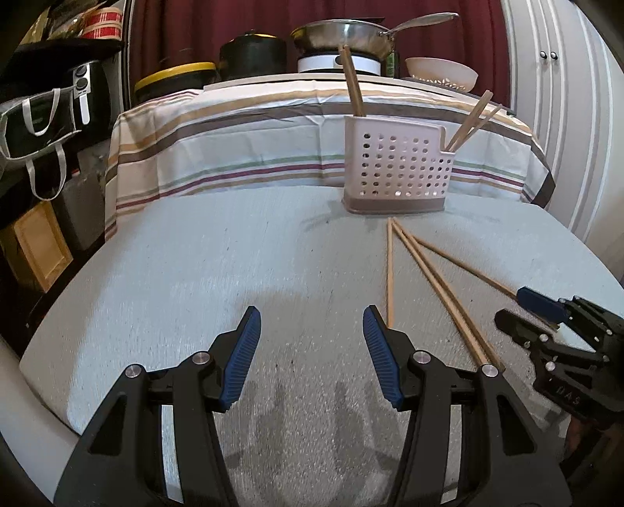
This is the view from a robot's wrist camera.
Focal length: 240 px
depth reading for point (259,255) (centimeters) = 27
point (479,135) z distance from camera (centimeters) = 45
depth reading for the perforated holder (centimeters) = 33
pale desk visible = yes
